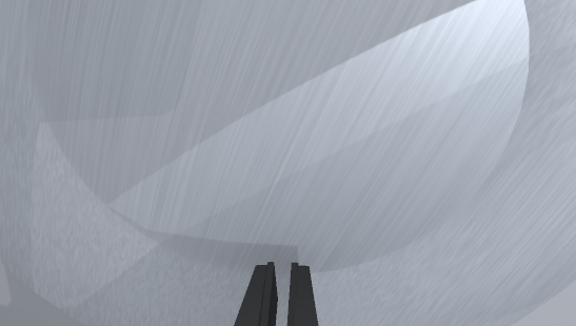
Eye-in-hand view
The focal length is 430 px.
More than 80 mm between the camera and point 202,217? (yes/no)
yes

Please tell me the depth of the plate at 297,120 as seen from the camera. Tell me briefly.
Depth: 100 mm.

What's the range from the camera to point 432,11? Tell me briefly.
83 mm.

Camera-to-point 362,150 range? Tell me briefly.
Depth: 103 mm.

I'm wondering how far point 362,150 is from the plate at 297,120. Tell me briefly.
Just about 17 mm.

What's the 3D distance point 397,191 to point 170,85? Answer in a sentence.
The distance is about 62 mm.

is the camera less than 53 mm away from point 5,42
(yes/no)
no

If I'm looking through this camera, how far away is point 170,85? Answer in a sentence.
The depth is 97 mm.

